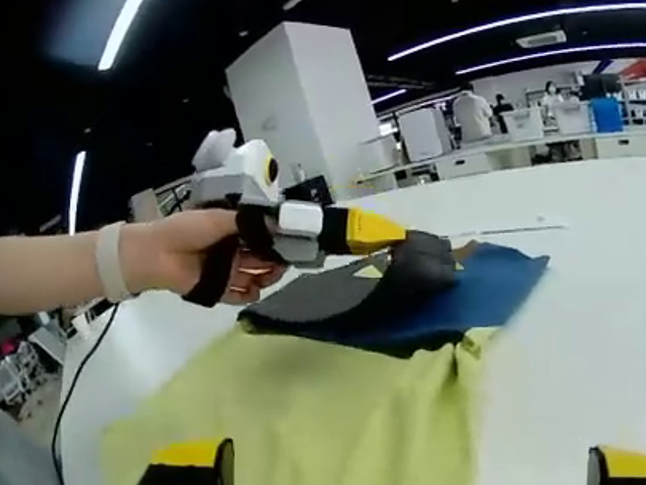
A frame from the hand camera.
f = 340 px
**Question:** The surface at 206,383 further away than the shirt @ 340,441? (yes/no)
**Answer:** Yes.

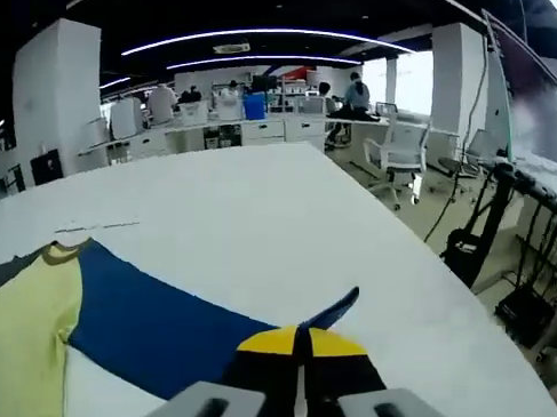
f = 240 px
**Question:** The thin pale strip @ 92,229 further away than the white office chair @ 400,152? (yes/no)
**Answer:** No.

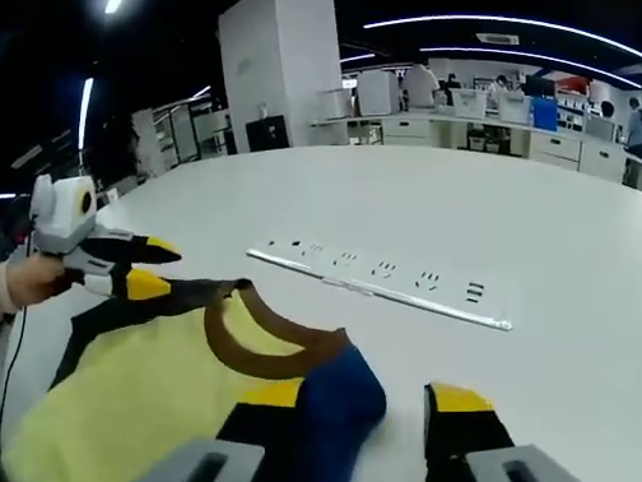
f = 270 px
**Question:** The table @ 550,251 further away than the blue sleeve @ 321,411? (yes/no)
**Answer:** Yes.

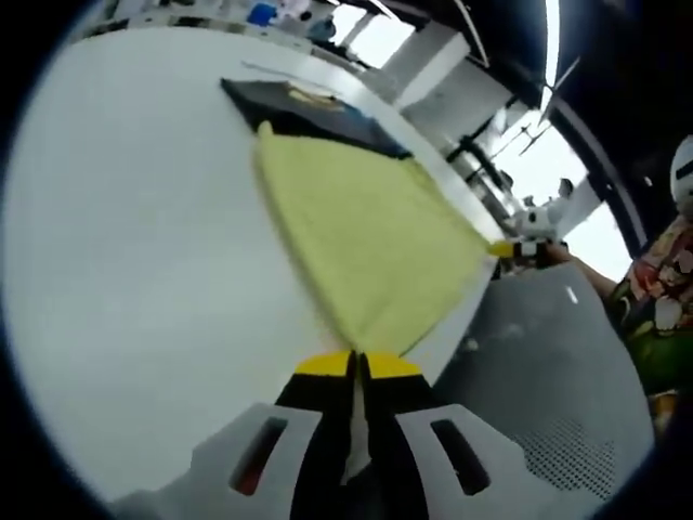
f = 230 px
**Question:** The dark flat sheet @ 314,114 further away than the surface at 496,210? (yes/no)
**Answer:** No.

